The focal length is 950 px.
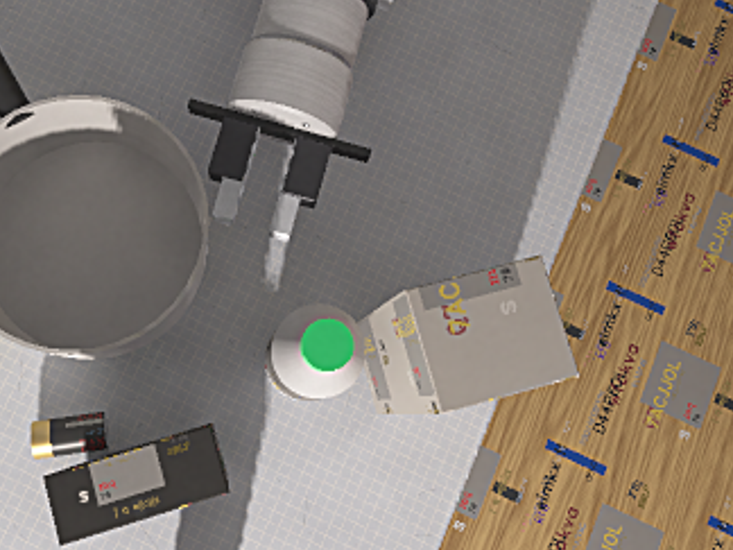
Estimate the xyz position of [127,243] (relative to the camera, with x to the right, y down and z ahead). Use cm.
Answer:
(-17.6, -2.3, 68.5)

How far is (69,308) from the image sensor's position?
671 millimetres

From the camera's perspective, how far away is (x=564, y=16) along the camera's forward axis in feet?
2.519

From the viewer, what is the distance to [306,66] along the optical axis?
1.976 feet

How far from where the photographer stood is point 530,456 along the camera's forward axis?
4.911 feet

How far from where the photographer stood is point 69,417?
64.8 cm

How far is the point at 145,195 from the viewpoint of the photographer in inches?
27.23

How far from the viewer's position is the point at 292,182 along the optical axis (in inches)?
24.33

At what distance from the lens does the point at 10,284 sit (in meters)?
0.667

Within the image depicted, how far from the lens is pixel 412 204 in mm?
726
